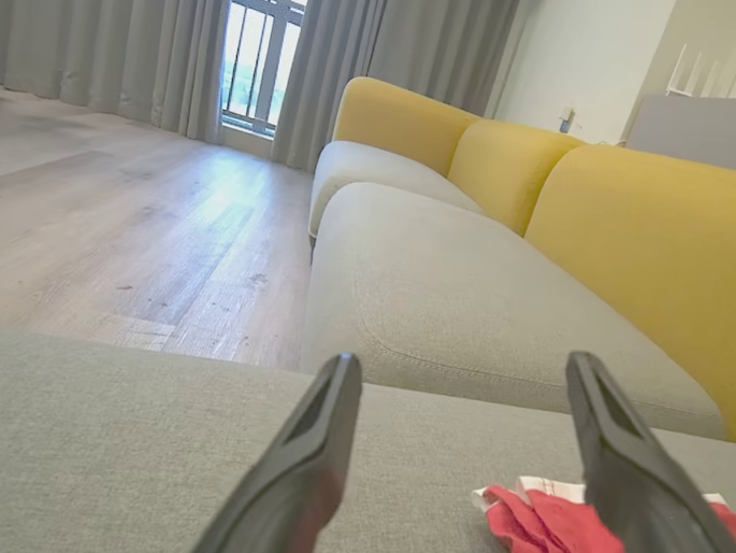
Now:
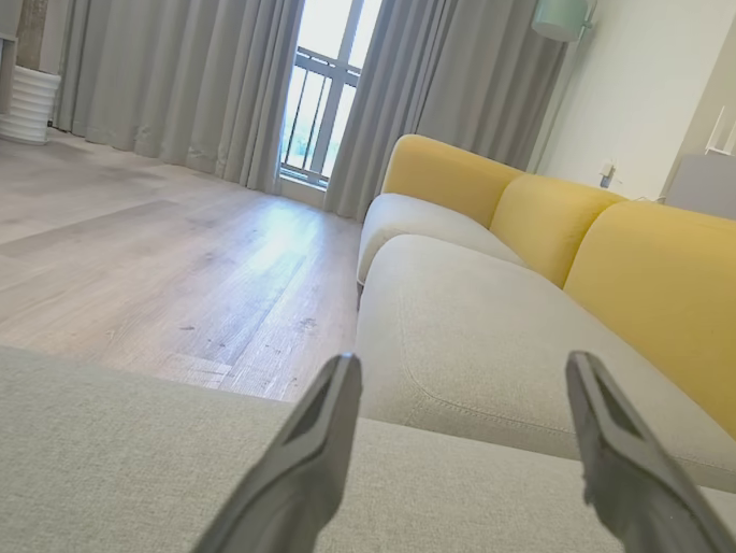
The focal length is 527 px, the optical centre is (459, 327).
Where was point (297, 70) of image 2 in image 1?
[234, 7]
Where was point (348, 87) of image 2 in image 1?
[292, 26]
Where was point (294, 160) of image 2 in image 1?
[237, 107]
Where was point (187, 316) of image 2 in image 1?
[124, 275]
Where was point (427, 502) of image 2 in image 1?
[382, 465]
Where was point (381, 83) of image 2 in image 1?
[328, 21]
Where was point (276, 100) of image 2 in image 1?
[214, 41]
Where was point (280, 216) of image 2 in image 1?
[224, 167]
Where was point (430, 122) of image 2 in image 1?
[381, 63]
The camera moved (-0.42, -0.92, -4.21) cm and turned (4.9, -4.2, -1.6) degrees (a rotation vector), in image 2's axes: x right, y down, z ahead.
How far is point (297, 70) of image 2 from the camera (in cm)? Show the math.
Same point in image 1: (234, 7)
Lens distortion: small
With the camera's turn undone = (234, 7) rotated by (-4.9, 4.2, 1.6) degrees = (295, 68)
Shift in x = 295 - 297 = -2 px, too small to triangulate
Depth by eye ≈ 344.6 cm
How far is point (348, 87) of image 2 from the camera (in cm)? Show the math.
Same point in image 1: (292, 26)
Lens distortion: small
With the camera's turn undone = (292, 26) rotated by (-4.9, 4.2, 1.6) degrees = (347, 84)
Shift in y = 84 - 87 = -3 px, too small to triangulate
Depth by eye ≈ 351.5 cm
